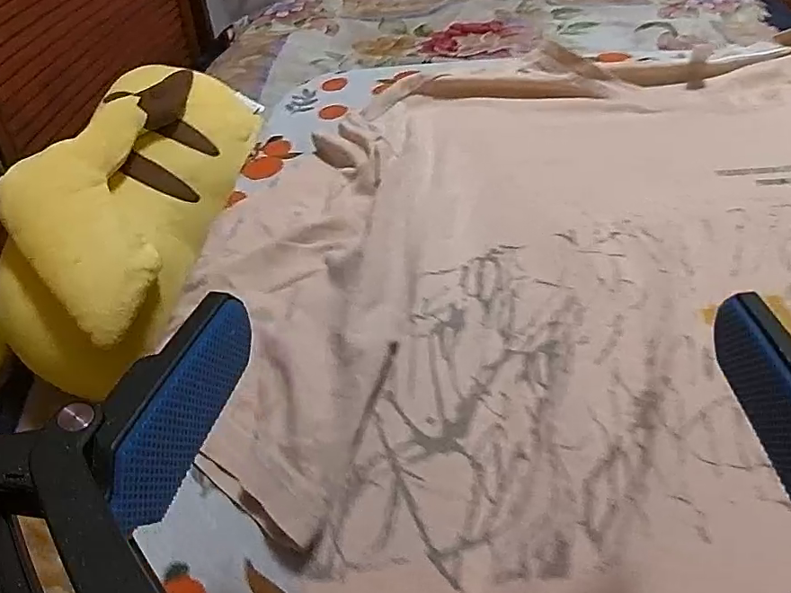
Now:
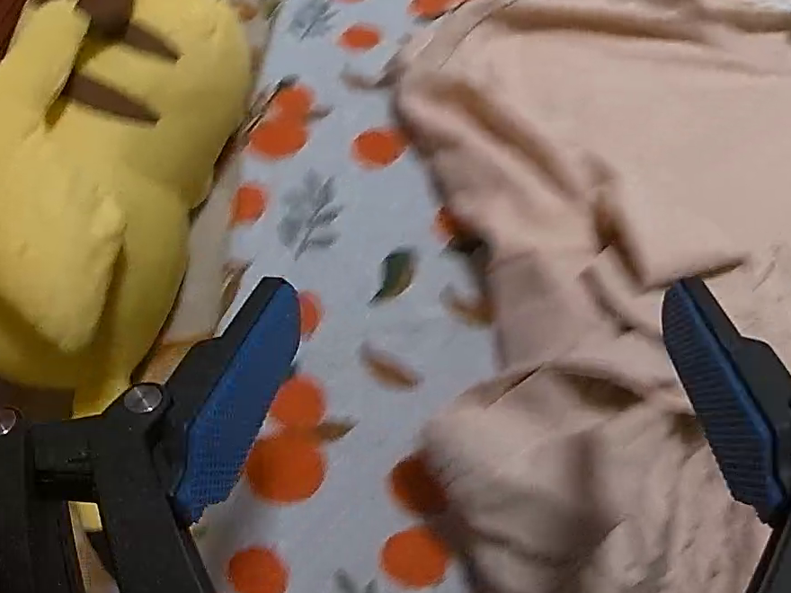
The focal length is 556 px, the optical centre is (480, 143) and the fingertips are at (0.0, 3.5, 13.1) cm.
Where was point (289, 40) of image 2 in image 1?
[281, 115]
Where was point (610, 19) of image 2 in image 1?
[514, 84]
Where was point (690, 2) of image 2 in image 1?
[587, 65]
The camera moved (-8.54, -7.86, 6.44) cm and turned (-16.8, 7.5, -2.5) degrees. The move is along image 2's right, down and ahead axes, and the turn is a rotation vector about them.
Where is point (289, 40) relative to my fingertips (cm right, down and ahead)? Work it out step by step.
Same point in image 1: (281, 115)
Lens distortion: small
Corrected for the turn = (281, 115) rotated by (16.8, -7.5, 2.5) degrees = (183, -75)
Parallax in y = -75 - 40 = -115 px
Pixels from centre = -75 - 143 = -218 px
Depth = (focal length × move down - pixels from centre × move ahead) / parallax = (556 × (-7.86) - (-218) × 6.44) / (-115) = (-4370.16 - (-1403.92)) / (-115) = -2966.24 / (-115) = 25.8 cm
Right of the camera ≈ -9.4 cm
Down from the camera ≈ -5.0 cm
Offset = (right, down, depth) - fingertips = (-9.4, -5.0, 25.8) - (0.0, 3.5, 13.1) = (-9.4, -8.5, 12.7) cm
Between the fingers? no
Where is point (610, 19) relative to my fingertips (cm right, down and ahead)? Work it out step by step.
Same point in image 1: (514, 84)
Lens distortion: small
Corrected for the turn = (514, 84) rotated by (16.8, -7.5, 2.5) degrees = (447, -92)
Parallax in x = 447 - 610 = -163 px
Pixels from centre = 447 - 480 = -33 px
Depth = (focal length × move right - pixels from centre × move ahead) / parallax = (556 × (-8.54) - (-33) × 6.44) / (-163) = (-4748.24 - (-212.52)) / (-163) = -4535.72 / (-163) = 27.8 cm
Right of the camera ≈ 6.8 cm
Down from the camera ≈ -6.5 cm
Offset = (right, down, depth) - fingertips = (6.8, -6.5, 27.8) - (0.0, 3.5, 13.1) = (6.8, -10.0, 14.7) cm
Between the fingers? no
